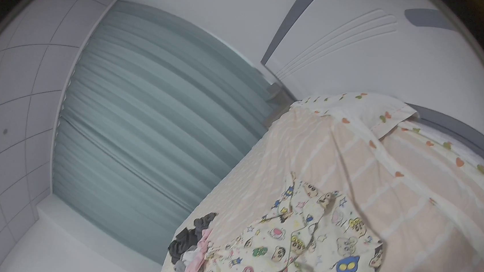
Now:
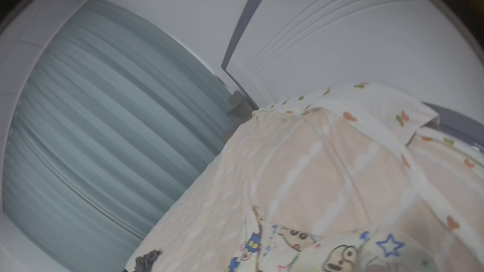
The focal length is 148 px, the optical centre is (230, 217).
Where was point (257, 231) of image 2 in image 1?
[291, 185]
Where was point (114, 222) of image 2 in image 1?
[165, 197]
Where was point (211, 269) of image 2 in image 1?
[263, 211]
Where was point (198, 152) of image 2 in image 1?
[241, 136]
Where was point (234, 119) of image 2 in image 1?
[273, 106]
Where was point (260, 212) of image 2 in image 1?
[295, 174]
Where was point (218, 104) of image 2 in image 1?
[258, 92]
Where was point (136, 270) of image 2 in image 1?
[196, 227]
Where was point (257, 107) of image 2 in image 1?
[293, 98]
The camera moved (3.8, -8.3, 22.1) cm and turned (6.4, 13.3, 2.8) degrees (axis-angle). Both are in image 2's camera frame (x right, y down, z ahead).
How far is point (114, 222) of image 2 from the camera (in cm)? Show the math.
In image 1: (165, 197)
Lens distortion: too large to triangulate
Estimated depth ≈ 140.6 cm
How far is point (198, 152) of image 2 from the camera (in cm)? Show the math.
In image 1: (241, 136)
Lens distortion: too large to triangulate
Estimated depth ≈ 128.9 cm
